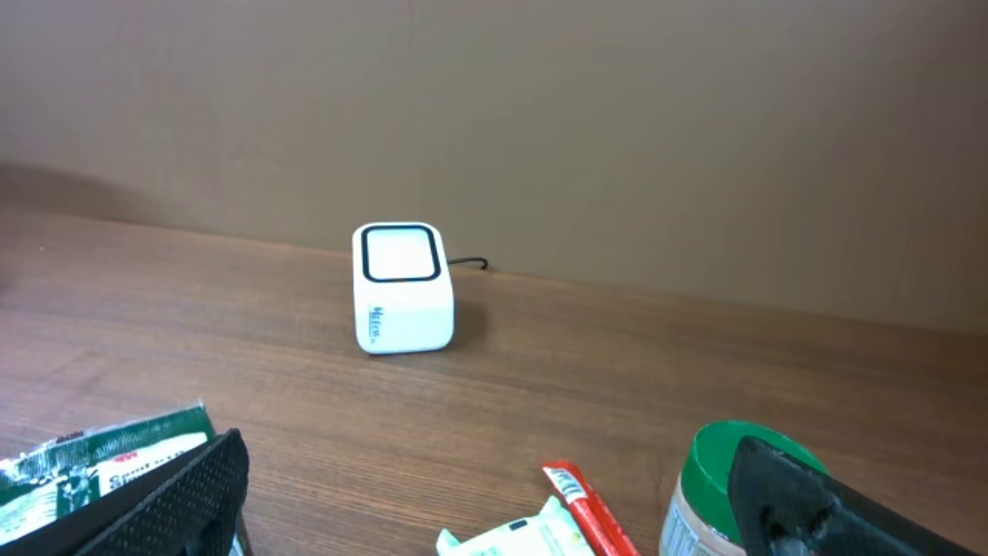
- the long red foil stick packet at (x=588, y=510) distance to camera: 288 mm
- the pale green packet at (x=84, y=464) distance to camera: 303 mm
- the long red foil stick packet at (x=588, y=510) in-plane fingertip correction: right by 57 mm / down by 171 mm
- horizontal and vertical gripper correction for the pale green packet at (x=84, y=464): left by 248 mm / down by 159 mm
